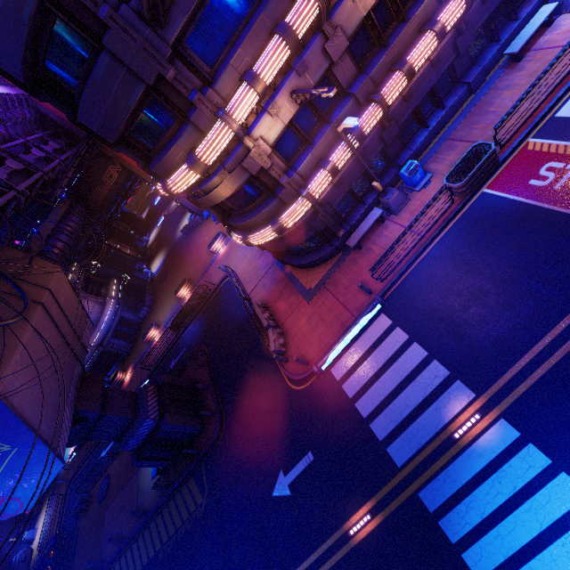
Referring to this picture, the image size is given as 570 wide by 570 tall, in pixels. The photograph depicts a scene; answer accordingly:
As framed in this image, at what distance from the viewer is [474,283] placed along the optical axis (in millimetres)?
11203

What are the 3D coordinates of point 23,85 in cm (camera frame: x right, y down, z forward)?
(-997, -760, 1088)

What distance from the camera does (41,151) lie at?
21.1 metres

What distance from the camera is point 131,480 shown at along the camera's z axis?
2219 cm

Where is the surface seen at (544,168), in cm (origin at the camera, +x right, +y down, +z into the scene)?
(1019, -456, 1119)

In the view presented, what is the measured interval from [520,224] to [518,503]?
30.4 ft

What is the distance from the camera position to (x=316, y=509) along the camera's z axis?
38.5 ft

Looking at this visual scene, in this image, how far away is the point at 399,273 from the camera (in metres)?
13.5

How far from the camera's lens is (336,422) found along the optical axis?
1274cm

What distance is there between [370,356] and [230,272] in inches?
624

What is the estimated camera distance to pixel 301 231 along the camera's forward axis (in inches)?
598

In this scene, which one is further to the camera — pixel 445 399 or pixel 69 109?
pixel 69 109

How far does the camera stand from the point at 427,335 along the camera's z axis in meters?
11.6

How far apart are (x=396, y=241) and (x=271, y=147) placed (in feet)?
23.2

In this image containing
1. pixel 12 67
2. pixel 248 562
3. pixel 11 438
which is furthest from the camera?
pixel 248 562

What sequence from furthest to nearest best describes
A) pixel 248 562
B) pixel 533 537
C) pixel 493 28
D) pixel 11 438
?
pixel 493 28 → pixel 248 562 → pixel 11 438 → pixel 533 537

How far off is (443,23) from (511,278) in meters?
10.7

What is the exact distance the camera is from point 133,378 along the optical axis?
100.0ft

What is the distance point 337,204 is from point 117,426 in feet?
59.6

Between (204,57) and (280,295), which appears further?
(280,295)

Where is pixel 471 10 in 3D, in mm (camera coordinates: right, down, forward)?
(8337, -12277, 12734)

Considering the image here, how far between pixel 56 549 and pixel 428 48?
141 feet

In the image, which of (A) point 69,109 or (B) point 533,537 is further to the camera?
(A) point 69,109
